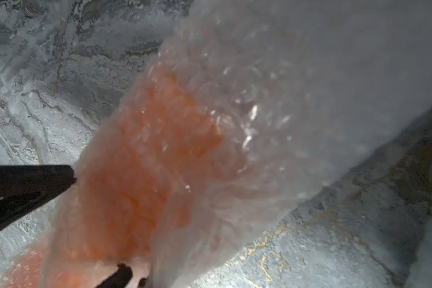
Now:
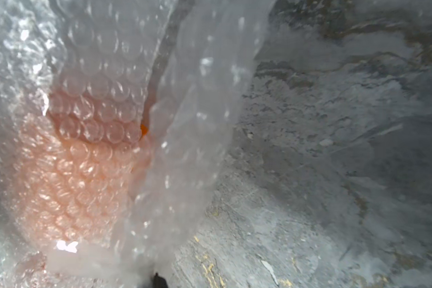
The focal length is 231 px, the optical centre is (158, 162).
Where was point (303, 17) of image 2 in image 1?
[172, 4]
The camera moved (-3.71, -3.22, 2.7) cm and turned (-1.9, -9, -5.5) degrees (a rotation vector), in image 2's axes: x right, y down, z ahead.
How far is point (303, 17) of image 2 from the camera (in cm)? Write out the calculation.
Same point in image 1: (172, 4)
Lens distortion: small, but non-square pixels can throw off triangulation
Depth by eye ≈ 13.2 cm
